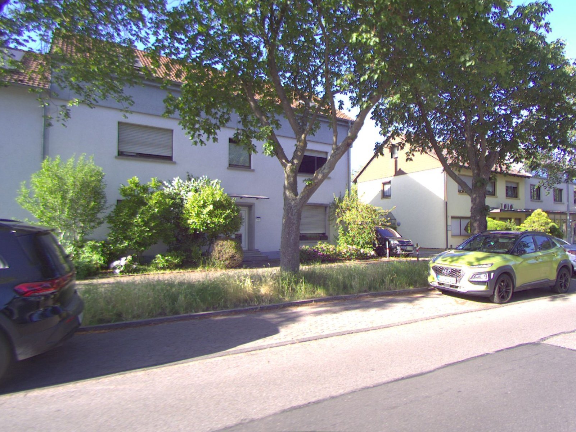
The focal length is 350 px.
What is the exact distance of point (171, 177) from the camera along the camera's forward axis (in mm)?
14428

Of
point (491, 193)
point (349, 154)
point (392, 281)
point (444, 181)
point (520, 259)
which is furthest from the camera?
point (491, 193)

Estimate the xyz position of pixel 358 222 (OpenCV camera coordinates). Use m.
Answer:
(3.59, 0.30, 17.76)

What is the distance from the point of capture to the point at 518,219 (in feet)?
97.0

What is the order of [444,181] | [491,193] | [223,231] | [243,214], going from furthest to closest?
[491,193] → [444,181] → [243,214] → [223,231]

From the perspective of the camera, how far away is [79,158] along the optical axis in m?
11.8

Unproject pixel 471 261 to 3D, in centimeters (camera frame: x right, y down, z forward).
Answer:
(404, 97, 753)

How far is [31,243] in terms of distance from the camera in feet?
13.4

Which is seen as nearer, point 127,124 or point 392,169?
point 127,124

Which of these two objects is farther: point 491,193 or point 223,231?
point 491,193

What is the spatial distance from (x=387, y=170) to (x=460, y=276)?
71.8 ft

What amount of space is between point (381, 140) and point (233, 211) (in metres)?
5.97

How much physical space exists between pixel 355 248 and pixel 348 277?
8.26 meters

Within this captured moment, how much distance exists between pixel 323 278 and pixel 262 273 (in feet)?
4.91

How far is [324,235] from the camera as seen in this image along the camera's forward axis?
752 inches

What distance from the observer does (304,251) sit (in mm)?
16221

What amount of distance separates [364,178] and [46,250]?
28785mm

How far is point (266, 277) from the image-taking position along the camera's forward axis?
7917mm

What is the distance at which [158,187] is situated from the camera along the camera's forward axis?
589 inches

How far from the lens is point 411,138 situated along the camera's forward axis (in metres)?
12.7

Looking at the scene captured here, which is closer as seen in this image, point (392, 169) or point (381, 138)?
point (381, 138)

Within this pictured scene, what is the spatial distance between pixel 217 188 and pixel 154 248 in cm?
391

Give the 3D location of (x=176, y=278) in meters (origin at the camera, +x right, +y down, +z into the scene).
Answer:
(-2.52, 1.37, 8.29)
